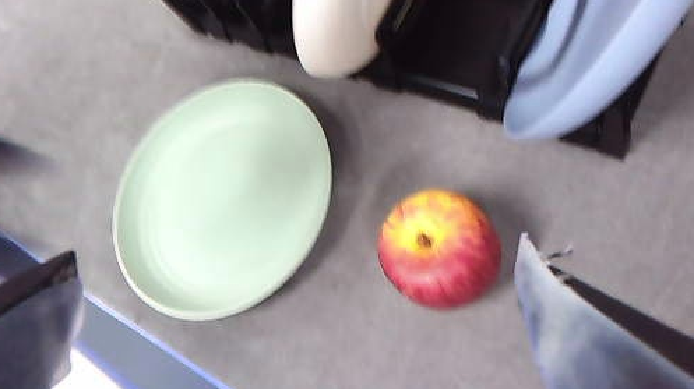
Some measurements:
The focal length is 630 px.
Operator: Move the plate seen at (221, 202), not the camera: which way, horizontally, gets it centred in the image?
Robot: Right
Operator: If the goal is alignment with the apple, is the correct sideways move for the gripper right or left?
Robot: Right
